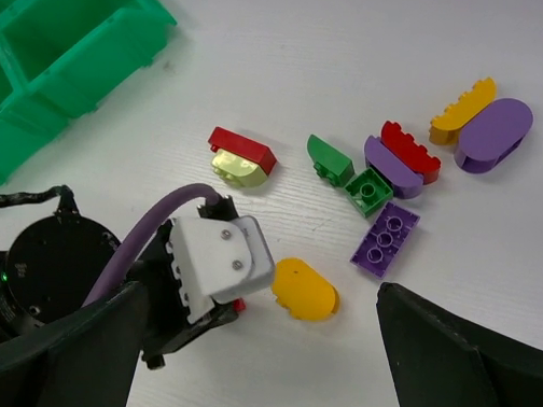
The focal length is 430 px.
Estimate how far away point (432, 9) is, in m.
0.42
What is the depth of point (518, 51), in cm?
39.0
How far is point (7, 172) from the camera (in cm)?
53.1
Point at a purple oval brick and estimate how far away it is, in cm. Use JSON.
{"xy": [497, 130], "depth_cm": 34.8}
